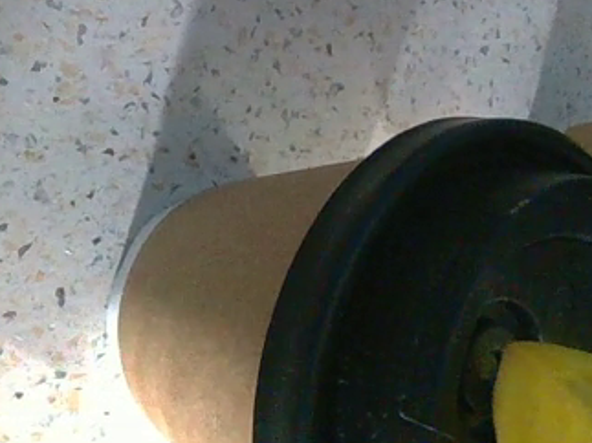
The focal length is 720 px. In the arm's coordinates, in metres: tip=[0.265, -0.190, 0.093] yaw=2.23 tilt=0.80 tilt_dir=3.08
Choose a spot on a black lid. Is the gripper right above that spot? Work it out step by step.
Black lid: pixel (475, 237)
Going straight down, the gripper lands at: (238, 379)
Error right in the picture ~ 0.024 m
Error up in the picture ~ 0.019 m
Picture right, in the arm's axes = (cos(yaw), sin(yaw)) = (cos(2.23), sin(2.23)) = (-0.612, 0.790)
Picture up, in the arm's axes = (-sin(yaw), cos(yaw)) = (-0.790, -0.612)
Move = error right * picture right + error up * picture up = 0.024 * (-0.612, 0.790) + 0.019 * (-0.790, -0.612) = (-0.030, 0.007) m
Target = tip + move = (0.265, -0.190) + (-0.030, 0.007) = (0.235, -0.183) m
Length of the move = sqrt((-0.030)**2 + 0.007**2) = 0.031 m
Lined up (within 0.02 m)? 0.031 >= 0.02, so no
